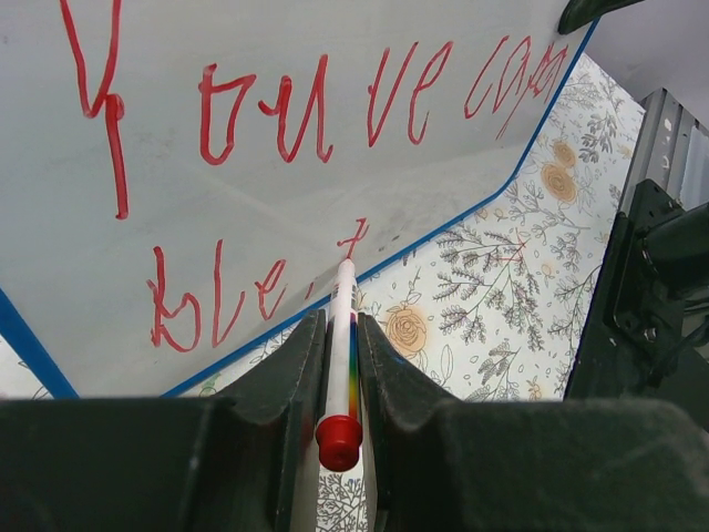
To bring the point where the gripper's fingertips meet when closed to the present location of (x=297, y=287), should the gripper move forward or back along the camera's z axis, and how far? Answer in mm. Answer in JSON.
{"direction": "forward", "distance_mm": 52}

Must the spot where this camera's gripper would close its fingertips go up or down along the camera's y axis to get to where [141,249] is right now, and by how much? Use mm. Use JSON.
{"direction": "up", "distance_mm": 24}

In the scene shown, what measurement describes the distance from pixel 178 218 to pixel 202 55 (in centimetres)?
4.6

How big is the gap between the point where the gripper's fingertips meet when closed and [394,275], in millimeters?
119

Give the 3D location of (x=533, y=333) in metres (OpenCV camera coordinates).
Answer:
(0.127, 0.042, 0.292)

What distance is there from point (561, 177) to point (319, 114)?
0.312 metres

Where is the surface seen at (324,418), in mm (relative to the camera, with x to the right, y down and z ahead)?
(-5, 32, 94)

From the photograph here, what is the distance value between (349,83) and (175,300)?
0.301ft

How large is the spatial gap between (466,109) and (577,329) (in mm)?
197

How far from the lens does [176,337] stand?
16.1 cm

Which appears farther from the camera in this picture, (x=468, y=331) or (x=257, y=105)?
(x=468, y=331)

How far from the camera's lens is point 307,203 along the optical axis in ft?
0.536

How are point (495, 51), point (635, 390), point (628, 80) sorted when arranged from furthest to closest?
point (628, 80) > point (635, 390) > point (495, 51)

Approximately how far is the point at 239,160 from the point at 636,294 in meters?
0.346

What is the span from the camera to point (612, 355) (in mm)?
318

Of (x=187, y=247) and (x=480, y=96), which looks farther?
(x=480, y=96)

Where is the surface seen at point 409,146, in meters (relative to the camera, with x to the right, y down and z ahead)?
(0.027, -0.053, 0.187)

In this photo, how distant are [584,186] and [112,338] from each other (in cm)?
39.4

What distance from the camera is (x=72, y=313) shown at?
0.120 meters

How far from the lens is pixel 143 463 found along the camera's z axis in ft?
0.100

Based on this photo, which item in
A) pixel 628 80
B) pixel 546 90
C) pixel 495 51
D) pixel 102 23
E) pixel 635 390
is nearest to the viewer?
pixel 102 23

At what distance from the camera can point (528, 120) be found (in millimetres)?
261

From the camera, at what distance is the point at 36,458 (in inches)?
1.21

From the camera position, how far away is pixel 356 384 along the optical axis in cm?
10.8

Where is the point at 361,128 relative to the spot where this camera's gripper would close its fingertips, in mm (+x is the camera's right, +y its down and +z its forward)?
(7, -69, 7)

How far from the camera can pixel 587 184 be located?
0.391 m

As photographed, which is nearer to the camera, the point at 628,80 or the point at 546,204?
the point at 546,204
